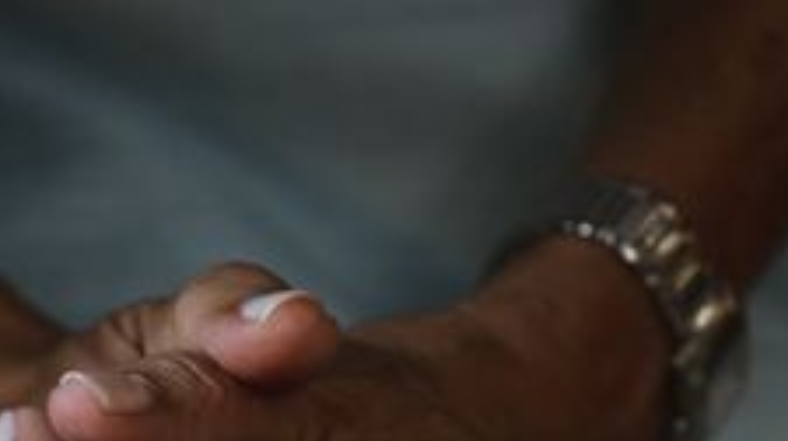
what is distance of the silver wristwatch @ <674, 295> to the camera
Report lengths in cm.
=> 75.8 cm
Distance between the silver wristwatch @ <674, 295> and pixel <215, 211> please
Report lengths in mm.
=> 95 mm
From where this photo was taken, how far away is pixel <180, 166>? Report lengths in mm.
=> 804 mm
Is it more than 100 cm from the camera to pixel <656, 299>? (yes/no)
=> no
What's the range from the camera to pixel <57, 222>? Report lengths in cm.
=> 79.9 cm
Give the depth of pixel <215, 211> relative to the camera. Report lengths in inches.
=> 31.4 in
